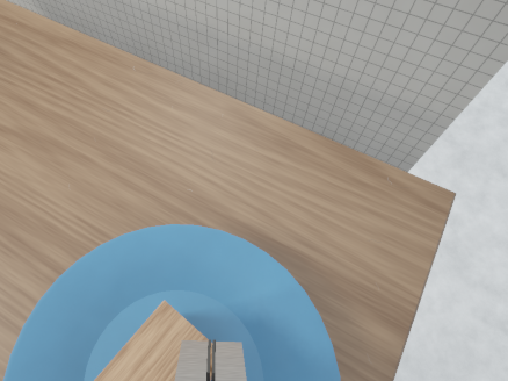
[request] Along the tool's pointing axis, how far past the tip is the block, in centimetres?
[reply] 0.8
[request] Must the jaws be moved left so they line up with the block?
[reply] Yep.
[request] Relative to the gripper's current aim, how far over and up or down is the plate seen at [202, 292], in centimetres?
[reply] 0.7 to the left, 0.2 up
